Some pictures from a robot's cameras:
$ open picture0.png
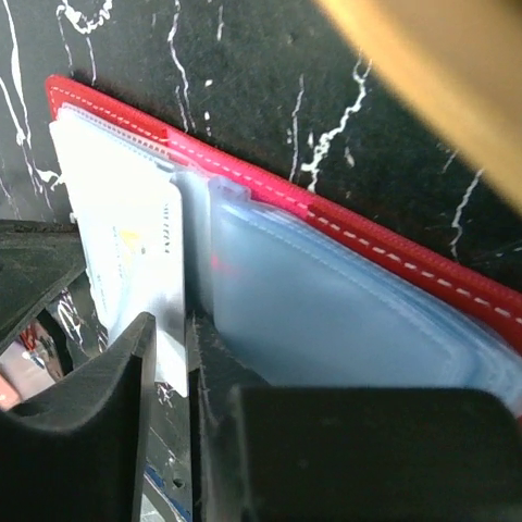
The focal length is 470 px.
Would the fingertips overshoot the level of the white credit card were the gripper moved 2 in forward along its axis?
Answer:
yes
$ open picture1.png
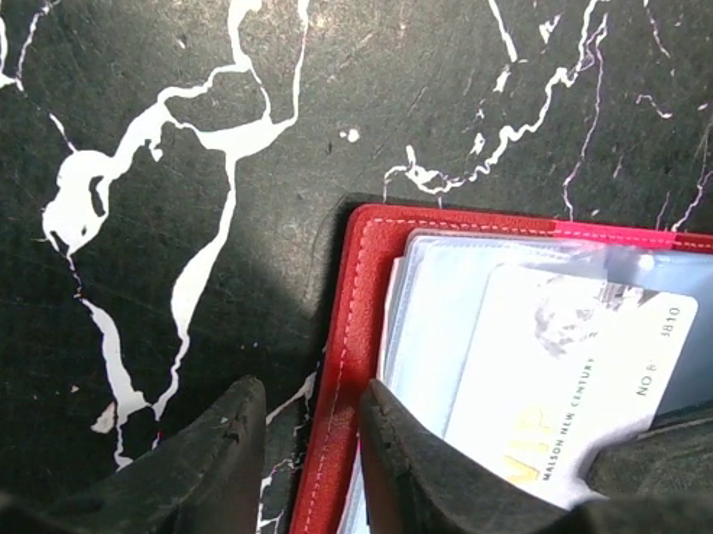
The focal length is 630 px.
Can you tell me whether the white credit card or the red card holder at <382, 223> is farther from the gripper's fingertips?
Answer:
white credit card
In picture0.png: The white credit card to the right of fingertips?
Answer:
no
